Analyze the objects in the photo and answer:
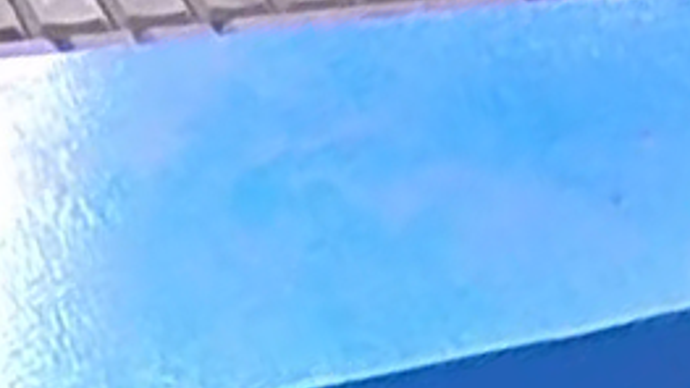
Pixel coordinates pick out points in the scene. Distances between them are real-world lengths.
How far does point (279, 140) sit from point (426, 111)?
2.9 centimetres

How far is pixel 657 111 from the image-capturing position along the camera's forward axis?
1.025 feet

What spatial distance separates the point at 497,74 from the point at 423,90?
18mm

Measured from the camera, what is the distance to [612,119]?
0.307 m

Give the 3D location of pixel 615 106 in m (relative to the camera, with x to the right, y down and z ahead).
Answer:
(0.050, -0.016, 0.312)

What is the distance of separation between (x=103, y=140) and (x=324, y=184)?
0.038m

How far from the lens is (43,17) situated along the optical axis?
35.0 cm

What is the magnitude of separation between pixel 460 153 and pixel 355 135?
19 mm

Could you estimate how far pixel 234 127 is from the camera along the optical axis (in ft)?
0.944

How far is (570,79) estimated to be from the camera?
1.038 feet

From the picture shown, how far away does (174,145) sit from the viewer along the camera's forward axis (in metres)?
0.280

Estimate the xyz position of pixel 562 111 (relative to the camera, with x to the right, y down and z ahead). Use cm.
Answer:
(4.0, -1.5, 30.5)

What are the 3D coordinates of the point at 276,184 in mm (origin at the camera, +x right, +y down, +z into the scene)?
(-11, -2, 276)

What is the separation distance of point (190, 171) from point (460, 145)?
0.049 metres

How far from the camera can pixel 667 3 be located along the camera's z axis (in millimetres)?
352

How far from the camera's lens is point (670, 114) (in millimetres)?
313

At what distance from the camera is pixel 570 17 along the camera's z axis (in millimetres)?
341

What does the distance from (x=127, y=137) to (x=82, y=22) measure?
7.9 cm
